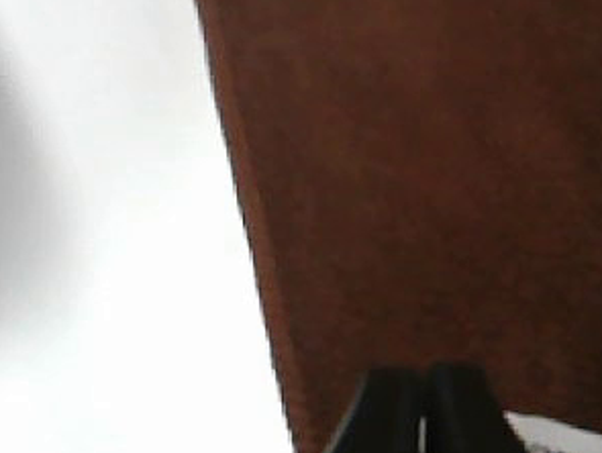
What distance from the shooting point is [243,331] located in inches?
13.96

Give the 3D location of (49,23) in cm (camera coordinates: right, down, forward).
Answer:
(-8.5, -7.0, 35.5)

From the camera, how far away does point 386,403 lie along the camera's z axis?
0.106 m

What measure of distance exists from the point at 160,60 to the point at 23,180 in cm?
6.4

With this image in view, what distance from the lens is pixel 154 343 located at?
0.361 meters

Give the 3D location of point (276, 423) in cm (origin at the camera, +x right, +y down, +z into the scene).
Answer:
(-0.8, 6.8, 35.6)

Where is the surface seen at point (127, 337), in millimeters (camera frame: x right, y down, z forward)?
(-60, 38, 363)

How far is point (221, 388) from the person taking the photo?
0.359m

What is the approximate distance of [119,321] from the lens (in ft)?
1.190

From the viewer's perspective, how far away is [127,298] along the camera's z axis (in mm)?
361

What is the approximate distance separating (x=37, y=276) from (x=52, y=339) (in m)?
0.023

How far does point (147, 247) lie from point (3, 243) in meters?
0.051

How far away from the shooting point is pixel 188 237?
35.5cm

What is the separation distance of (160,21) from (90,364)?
0.122m

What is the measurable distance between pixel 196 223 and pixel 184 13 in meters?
0.072

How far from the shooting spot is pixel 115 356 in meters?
0.365

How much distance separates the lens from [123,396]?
0.366 metres

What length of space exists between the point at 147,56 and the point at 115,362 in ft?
0.351
